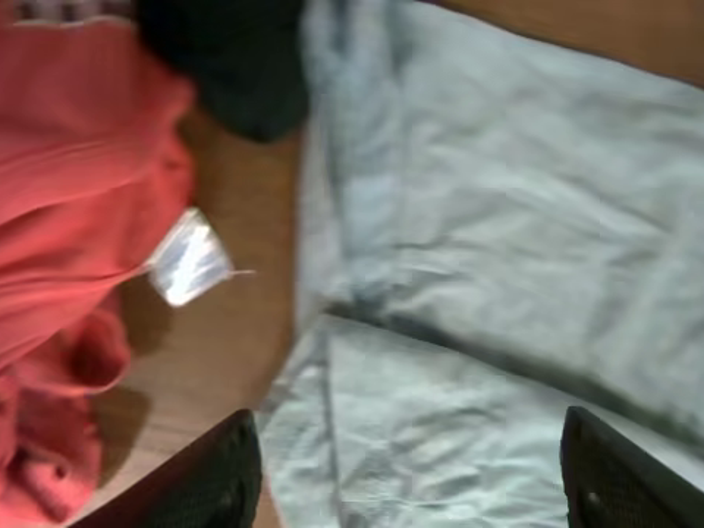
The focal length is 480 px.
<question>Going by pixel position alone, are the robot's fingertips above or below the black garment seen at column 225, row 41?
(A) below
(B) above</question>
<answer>A</answer>
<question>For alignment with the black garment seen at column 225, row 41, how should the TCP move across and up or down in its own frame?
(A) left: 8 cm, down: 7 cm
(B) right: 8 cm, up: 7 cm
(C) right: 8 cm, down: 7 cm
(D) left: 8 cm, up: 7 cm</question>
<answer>D</answer>
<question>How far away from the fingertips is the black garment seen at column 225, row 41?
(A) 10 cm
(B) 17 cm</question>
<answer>B</answer>
